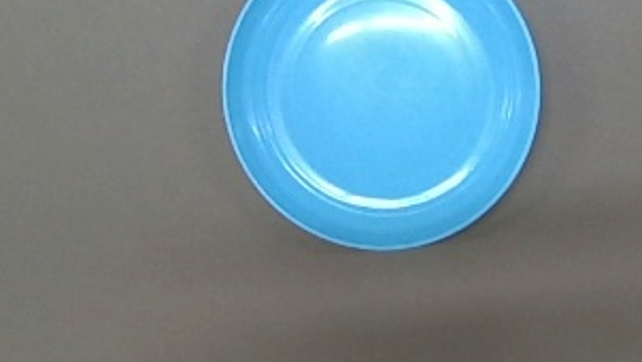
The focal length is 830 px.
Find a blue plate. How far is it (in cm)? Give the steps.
Position in the image: (383, 81)
Edges: (224, 90), (538, 90)
Size in the image = 538 − 224 = 314 px
Actual size ≈ 19.6 cm
Depth = focal length × actual size / size in the image = 830 × 19.6 / 314 = 51.8 cm
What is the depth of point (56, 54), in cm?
54.0
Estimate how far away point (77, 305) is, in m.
0.564
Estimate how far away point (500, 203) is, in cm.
54.3
